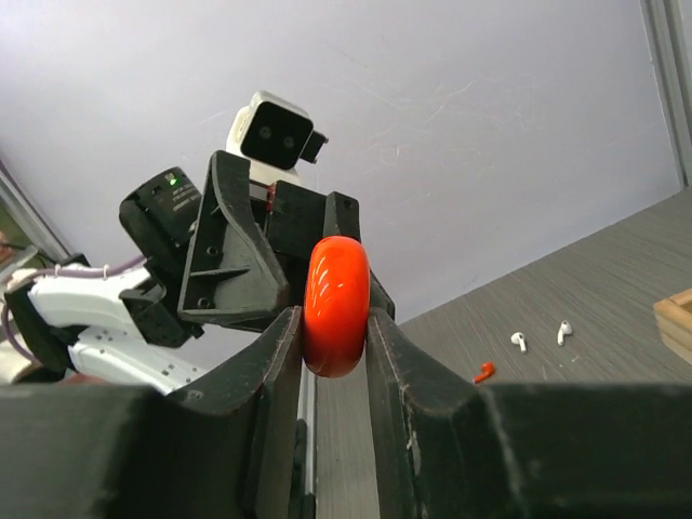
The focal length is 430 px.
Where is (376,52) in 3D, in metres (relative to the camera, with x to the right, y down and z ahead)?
(0.055, -0.318, 0.634)

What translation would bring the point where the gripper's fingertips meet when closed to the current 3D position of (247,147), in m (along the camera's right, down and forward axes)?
(-0.061, -0.097, 0.138)

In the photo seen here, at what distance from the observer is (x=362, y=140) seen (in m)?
0.678

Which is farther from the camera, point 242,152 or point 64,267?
point 64,267

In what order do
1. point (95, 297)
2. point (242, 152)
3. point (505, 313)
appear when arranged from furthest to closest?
point (505, 313), point (95, 297), point (242, 152)

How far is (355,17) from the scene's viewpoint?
2.019ft

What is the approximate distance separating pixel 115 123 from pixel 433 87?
19.40 inches

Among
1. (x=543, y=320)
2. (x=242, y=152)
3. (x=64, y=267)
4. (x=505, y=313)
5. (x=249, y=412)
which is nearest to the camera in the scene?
(x=249, y=412)

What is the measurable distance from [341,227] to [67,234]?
24.53 inches

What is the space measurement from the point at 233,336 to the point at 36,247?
0.359 meters

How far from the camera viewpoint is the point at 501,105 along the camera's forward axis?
668 mm

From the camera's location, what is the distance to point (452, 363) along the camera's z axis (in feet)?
1.868

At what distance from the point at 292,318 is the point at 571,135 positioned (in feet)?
2.363

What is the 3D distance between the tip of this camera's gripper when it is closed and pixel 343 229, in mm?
131

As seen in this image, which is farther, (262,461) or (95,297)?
(95,297)

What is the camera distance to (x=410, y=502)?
0.219 feet

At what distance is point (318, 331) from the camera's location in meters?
0.129

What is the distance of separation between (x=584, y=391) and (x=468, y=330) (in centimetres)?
61.0

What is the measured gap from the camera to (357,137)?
2.220ft

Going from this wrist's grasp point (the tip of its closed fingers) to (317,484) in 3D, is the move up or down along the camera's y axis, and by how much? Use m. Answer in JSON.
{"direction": "down", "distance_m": 0.242}

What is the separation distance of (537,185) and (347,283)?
685mm

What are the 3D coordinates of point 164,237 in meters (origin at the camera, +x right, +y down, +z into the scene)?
(-0.130, -0.020, 0.314)

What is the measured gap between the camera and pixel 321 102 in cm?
65.3

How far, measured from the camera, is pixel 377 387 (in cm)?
9.6

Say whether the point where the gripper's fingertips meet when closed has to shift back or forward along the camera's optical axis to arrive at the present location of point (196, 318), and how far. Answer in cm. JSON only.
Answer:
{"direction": "forward", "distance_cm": 6.9}

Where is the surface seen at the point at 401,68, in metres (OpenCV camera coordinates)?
(0.094, -0.298, 0.645)

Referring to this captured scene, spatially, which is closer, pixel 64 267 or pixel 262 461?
pixel 262 461
